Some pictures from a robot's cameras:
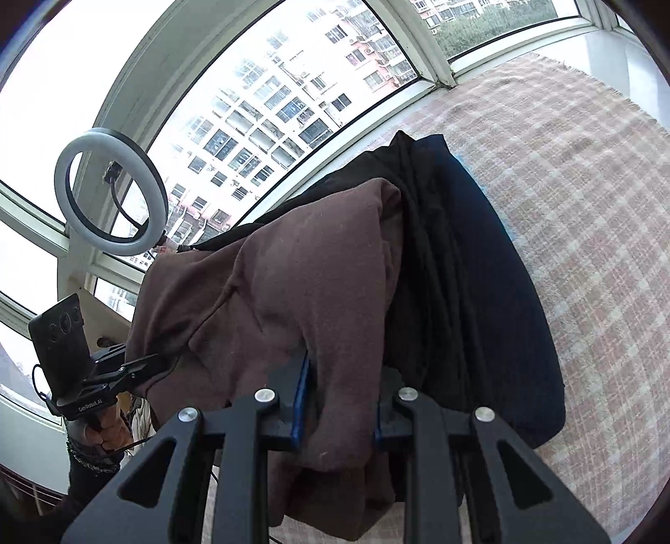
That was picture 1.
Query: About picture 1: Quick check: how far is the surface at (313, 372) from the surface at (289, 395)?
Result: 0.017 m
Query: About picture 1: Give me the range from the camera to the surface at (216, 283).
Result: 0.182 m
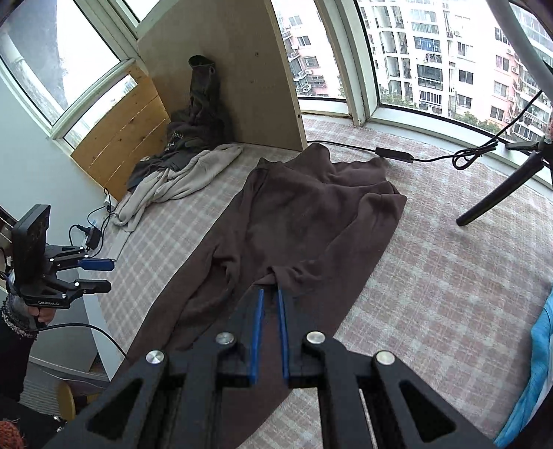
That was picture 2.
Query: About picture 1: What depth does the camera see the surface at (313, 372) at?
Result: 0.095 m
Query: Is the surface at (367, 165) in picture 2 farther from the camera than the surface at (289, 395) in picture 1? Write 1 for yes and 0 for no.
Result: 1
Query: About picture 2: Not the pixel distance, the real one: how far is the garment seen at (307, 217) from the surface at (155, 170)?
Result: 0.455 m
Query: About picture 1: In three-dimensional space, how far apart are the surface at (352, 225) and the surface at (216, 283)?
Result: 0.126 m
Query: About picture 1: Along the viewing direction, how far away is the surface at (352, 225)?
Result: 0.106 m
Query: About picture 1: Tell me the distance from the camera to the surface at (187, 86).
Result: 0.290 m
